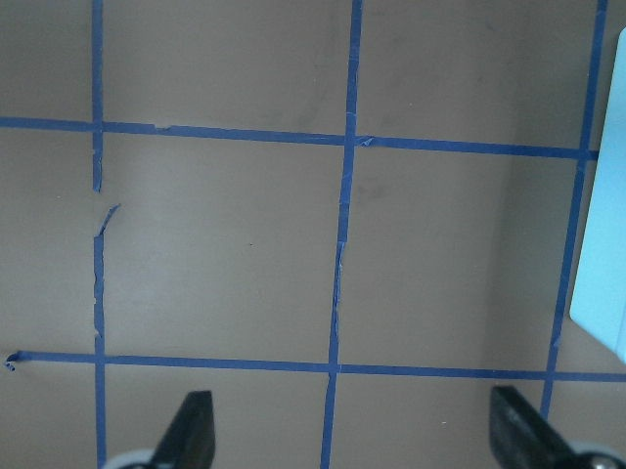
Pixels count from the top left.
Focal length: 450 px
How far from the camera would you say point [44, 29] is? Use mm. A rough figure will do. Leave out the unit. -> 424
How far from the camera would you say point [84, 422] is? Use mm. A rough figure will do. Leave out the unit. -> 490
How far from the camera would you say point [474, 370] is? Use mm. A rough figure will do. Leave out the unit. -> 495
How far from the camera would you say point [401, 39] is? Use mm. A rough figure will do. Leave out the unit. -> 436
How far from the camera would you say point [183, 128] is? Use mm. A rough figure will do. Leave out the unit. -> 443
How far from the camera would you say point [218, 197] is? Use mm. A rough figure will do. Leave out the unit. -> 455
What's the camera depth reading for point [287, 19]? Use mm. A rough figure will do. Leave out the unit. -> 430
